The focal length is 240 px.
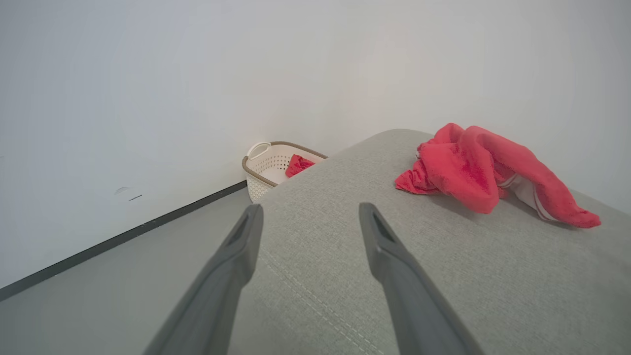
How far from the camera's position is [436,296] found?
6.1 cm

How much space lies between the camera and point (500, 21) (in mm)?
533

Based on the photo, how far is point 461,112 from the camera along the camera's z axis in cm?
66.2

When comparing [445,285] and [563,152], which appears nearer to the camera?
[445,285]

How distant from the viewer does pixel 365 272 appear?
235 mm

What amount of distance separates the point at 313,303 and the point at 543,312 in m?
0.209

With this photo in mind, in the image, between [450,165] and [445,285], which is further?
[450,165]

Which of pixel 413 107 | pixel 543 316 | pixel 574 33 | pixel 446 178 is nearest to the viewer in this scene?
pixel 543 316

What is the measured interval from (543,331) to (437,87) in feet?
2.071

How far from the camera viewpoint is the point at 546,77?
0.521 m

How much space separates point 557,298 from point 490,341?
3.52 inches

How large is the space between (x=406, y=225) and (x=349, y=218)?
0.065 meters

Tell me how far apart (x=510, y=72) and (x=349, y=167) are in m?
0.520

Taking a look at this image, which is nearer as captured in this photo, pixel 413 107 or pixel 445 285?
pixel 445 285

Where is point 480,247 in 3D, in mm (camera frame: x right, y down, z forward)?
(181, 84, 254)

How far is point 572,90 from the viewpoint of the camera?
502 millimetres

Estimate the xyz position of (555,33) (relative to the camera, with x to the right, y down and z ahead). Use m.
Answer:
(0.521, -0.292, 0.482)

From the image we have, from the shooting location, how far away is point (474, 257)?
0.806ft

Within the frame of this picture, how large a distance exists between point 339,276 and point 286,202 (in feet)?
0.365

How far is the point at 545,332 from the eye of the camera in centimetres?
19.2

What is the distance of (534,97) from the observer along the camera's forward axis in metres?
0.550

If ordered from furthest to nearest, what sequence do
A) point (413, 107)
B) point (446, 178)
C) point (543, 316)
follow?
1. point (413, 107)
2. point (446, 178)
3. point (543, 316)

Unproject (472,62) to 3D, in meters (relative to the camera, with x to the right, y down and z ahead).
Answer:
(0.408, -0.274, 0.603)
